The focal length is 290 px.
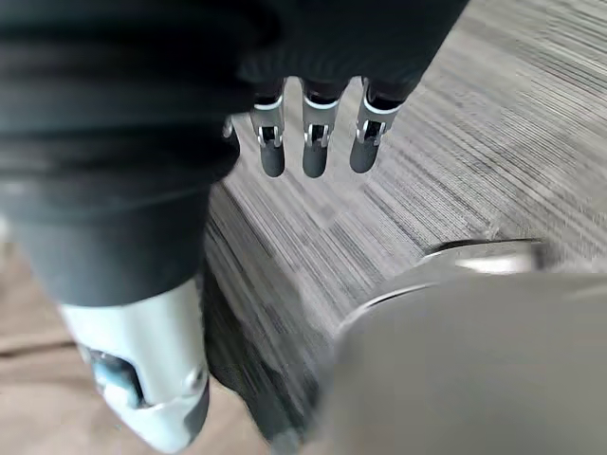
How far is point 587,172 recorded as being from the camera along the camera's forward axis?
497mm

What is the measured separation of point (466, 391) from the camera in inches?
5.47

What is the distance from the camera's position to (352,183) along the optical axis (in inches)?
28.29

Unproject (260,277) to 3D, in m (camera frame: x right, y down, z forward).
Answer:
(-0.098, 0.106, 0.787)

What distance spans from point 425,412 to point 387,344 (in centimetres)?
4.1

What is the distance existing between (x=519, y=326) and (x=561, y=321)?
0.017 meters

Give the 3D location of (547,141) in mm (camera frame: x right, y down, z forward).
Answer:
(478, -184, 539)

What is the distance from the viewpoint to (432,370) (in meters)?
0.154

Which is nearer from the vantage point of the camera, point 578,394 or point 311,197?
point 578,394

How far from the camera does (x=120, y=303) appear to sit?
58 mm

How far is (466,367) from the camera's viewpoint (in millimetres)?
146

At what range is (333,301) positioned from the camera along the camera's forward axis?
26.30 inches

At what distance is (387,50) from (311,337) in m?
0.674

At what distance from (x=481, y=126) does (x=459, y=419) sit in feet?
2.141

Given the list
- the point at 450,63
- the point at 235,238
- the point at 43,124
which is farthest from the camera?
the point at 235,238

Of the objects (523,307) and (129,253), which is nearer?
(129,253)

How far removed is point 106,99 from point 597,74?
827mm

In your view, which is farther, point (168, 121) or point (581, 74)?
point (581, 74)

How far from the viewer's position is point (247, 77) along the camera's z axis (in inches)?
2.18

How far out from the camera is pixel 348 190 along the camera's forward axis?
71.9 cm

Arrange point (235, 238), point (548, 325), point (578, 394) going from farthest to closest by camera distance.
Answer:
point (235, 238)
point (548, 325)
point (578, 394)

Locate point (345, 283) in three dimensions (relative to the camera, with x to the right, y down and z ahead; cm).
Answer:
(11.5, 10.5, 66.3)

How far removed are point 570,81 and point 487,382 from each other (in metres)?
0.713
